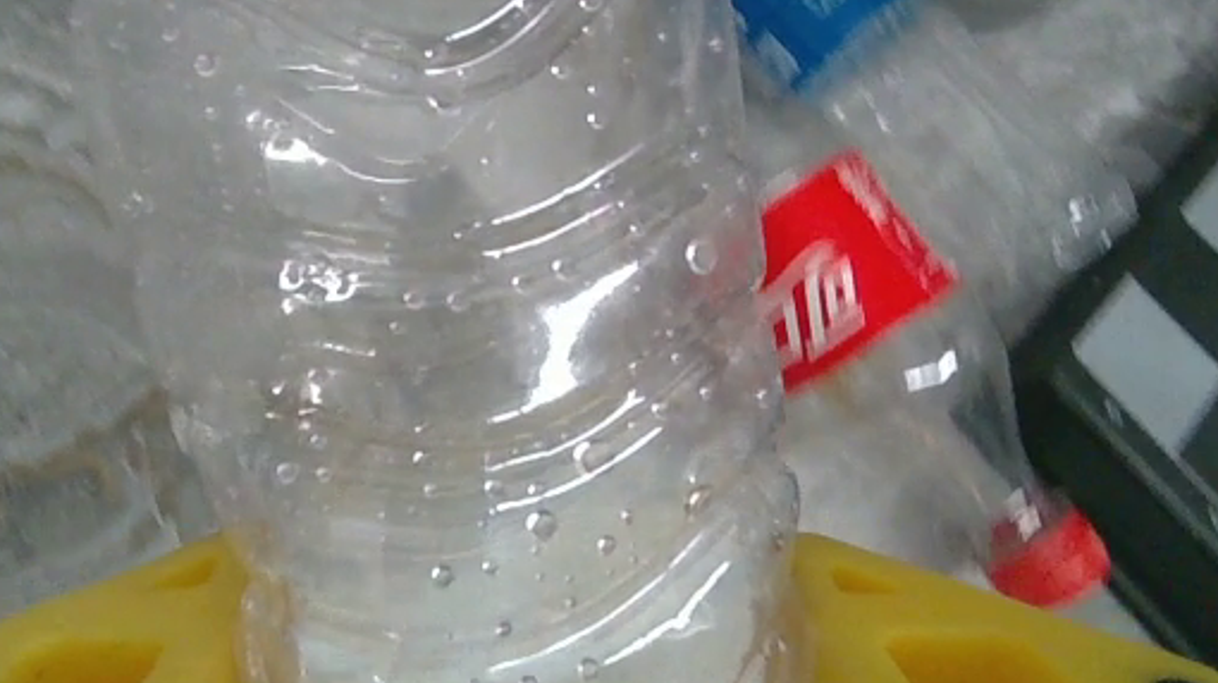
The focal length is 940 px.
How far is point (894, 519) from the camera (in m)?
0.281
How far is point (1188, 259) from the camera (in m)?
0.302
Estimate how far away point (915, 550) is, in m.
0.279
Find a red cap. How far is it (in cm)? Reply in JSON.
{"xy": [1059, 569], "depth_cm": 24.0}
